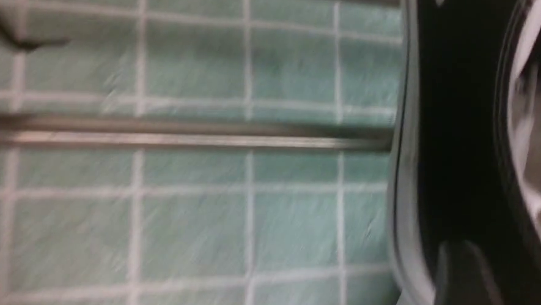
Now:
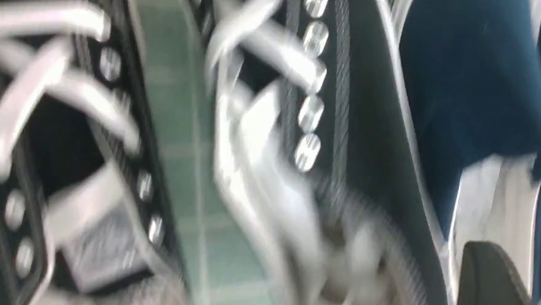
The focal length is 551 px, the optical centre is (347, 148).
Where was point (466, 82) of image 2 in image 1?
out of view
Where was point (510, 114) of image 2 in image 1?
out of view
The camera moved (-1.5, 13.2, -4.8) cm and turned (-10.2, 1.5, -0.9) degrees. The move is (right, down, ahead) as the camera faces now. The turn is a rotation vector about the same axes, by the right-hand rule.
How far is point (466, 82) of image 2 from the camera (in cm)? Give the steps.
In image 1: out of view, so can't triangulate
Estimated depth ≈ 28.6 cm
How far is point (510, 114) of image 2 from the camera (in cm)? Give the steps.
In image 1: out of view, so can't triangulate
Estimated depth ≈ 27.3 cm
